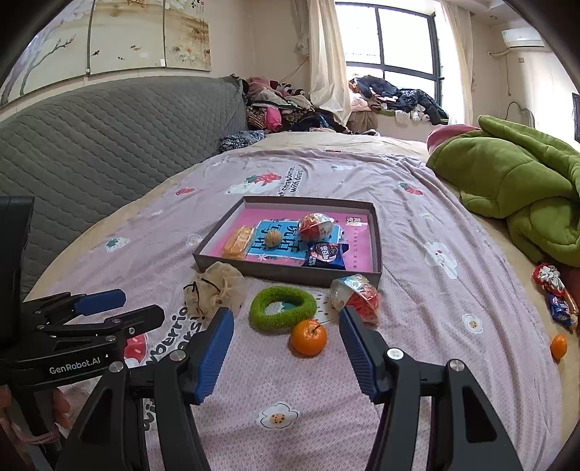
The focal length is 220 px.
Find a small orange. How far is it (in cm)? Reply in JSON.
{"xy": [309, 336], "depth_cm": 21.9}
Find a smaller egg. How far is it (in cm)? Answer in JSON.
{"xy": [272, 239], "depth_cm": 37.8}
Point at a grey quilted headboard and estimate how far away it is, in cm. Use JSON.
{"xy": [117, 161], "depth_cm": 62.7}
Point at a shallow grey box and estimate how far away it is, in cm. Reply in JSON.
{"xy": [299, 275], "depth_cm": 31.3}
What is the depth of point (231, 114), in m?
1.378
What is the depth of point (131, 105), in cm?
62.2
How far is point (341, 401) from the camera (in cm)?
17.4
